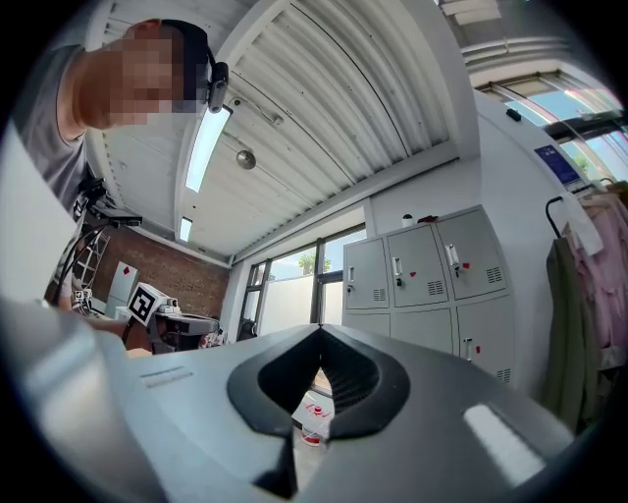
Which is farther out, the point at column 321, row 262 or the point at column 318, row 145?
The point at column 321, row 262.

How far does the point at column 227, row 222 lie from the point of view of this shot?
~9.1 feet.

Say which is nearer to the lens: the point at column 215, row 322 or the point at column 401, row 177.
The point at column 215, row 322.

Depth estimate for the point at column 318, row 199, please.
~6.9 feet.

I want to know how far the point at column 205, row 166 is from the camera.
~3.9 feet.

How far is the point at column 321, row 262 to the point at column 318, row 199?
~3.1 feet.

